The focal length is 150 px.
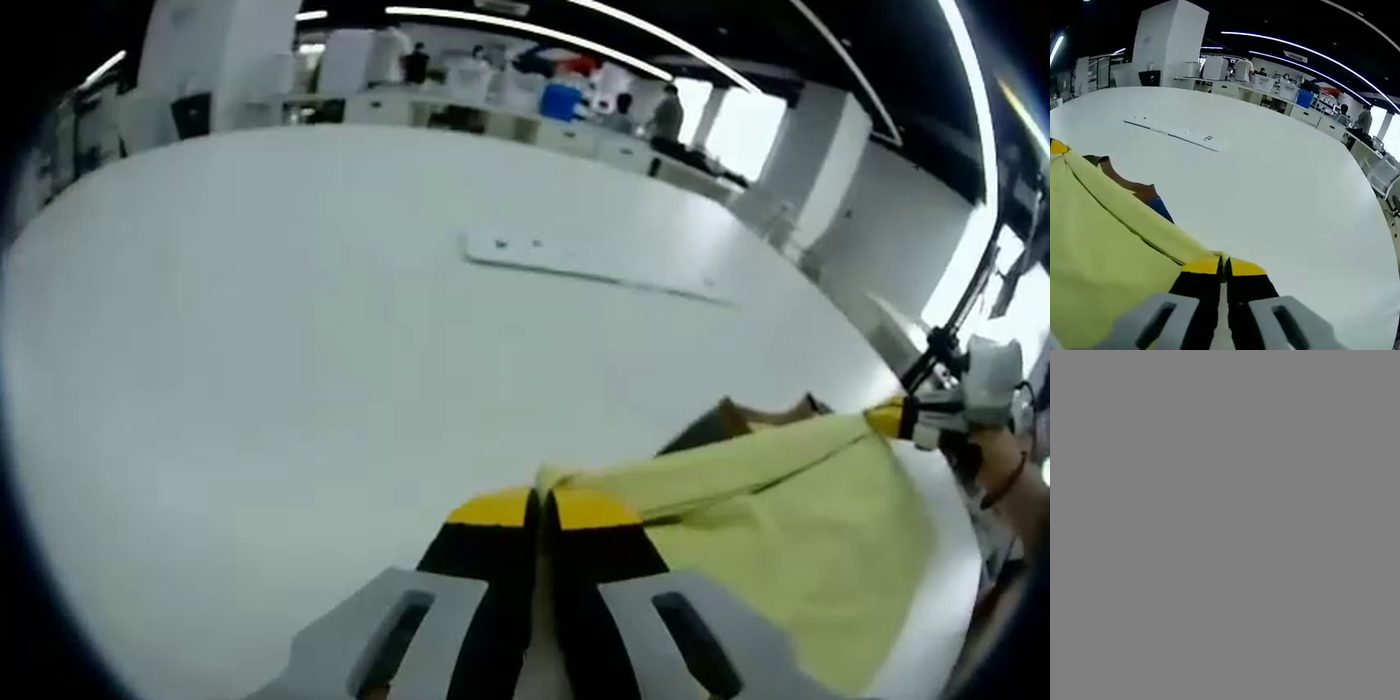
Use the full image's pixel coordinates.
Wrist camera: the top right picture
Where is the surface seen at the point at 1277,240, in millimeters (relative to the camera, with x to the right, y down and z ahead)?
(56, 68, 145)

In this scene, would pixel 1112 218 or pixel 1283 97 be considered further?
pixel 1283 97

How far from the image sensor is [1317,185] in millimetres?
248

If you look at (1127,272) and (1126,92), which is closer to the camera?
(1127,272)

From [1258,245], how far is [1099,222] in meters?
0.166

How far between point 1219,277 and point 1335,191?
28.2 centimetres

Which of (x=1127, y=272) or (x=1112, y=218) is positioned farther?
(x=1112, y=218)

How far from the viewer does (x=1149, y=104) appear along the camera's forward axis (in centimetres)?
47.8

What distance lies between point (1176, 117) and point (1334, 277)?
1.505 ft

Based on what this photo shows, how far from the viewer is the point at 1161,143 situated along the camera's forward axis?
25.8 centimetres

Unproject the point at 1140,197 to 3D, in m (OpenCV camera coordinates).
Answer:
(-0.095, 0.024, 0.152)

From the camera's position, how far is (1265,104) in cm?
427.8

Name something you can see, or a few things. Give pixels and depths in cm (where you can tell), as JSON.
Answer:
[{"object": "strip", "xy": [1171, 135], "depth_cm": 29.1}, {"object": "cloth", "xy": [1082, 233]}]

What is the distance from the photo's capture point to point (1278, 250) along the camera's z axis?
0.444ft

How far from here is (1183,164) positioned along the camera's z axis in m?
0.219

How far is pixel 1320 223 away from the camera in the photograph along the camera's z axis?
0.174 metres

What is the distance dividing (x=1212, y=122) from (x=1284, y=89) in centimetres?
196.7

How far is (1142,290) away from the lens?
0.078m
